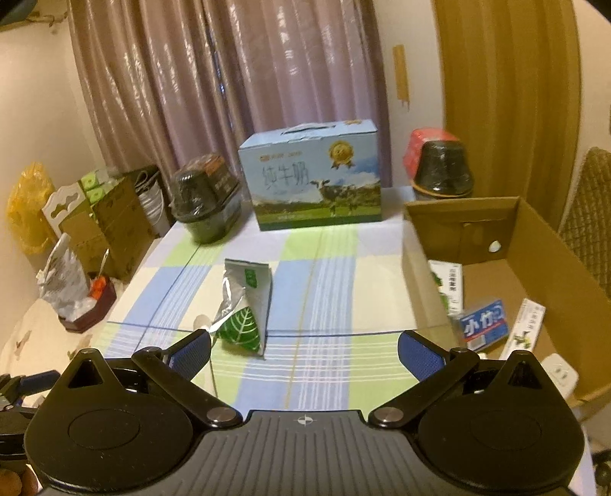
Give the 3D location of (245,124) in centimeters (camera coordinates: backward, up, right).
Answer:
(-137.2, 74.7, -31.4)

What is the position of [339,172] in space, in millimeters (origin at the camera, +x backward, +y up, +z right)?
(-534, 179, 68)

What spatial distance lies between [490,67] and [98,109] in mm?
2089

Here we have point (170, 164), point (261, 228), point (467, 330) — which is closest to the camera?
point (467, 330)

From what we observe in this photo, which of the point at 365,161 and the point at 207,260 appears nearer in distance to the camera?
the point at 365,161

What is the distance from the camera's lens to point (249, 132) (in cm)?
140.6

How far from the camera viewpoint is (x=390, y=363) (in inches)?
13.53

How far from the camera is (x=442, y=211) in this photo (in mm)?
389

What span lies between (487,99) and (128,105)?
1831 millimetres

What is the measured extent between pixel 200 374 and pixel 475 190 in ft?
2.611

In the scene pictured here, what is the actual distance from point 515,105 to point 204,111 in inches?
56.14

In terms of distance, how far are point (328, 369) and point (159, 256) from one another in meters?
0.506

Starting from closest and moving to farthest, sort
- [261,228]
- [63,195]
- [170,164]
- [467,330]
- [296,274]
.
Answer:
[467,330], [296,274], [261,228], [63,195], [170,164]

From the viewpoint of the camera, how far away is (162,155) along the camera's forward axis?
4.759ft

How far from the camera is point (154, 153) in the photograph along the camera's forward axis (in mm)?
1458

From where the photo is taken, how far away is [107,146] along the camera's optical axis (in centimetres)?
147.7

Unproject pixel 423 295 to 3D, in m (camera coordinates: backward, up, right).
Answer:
(-0.315, -0.036, 0.140)

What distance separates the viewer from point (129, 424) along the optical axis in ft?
0.151

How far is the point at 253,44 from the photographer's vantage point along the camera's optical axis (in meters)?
1.118

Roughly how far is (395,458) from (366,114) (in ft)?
4.926

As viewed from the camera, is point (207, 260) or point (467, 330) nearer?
point (467, 330)

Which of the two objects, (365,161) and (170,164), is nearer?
(365,161)

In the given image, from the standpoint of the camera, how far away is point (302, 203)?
58.9cm
